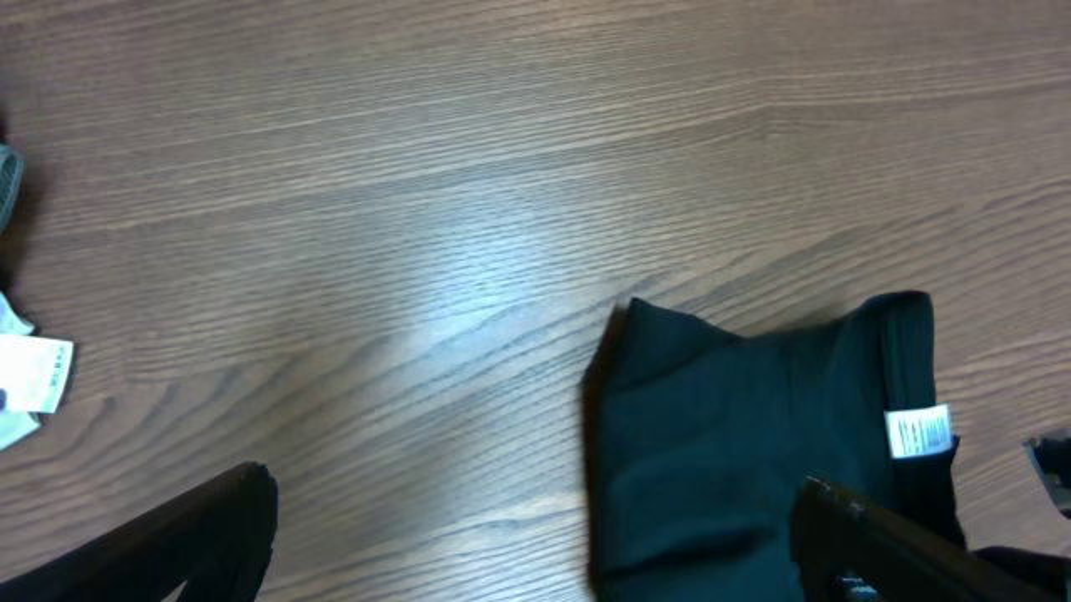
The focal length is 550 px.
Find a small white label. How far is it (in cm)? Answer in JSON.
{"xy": [921, 427], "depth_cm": 38.9}
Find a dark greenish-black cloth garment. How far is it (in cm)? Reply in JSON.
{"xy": [733, 415], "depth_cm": 36.4}
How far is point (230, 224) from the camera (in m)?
0.311
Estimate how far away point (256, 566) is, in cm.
9.0
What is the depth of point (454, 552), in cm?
32.4
